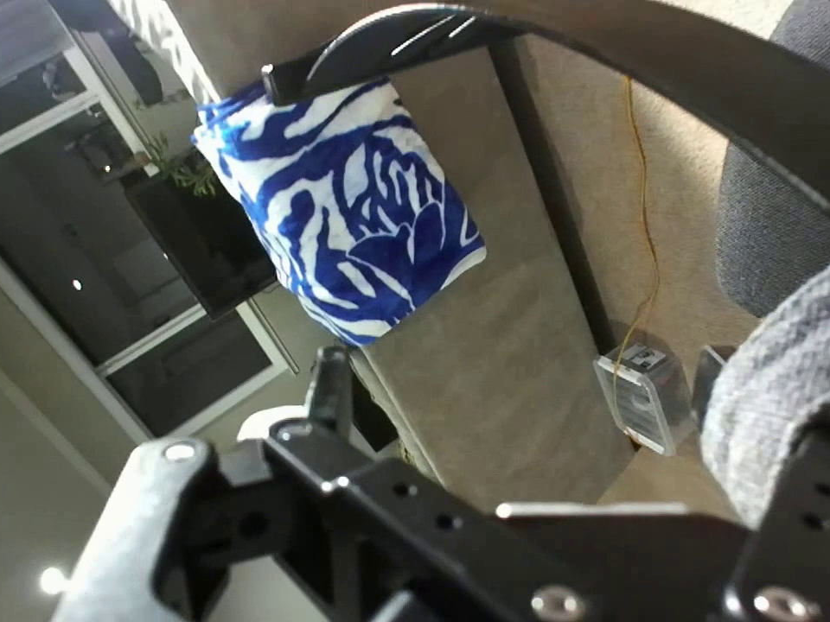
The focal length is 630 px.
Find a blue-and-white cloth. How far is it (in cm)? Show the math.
Pixel: (323, 162)
Opposite edges: (260, 239), (423, 140)
Size in pixels = sqrt((423 - 260)^2 + (239 - 140)^2) = 191 px
Actual size: about 42.2 cm
Distance = focal length * actual size / size in pixels = 630 * 42.2 / 191 = 139.2 cm
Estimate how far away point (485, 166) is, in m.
1.654
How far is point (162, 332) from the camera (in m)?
4.350
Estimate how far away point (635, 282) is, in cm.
183.2
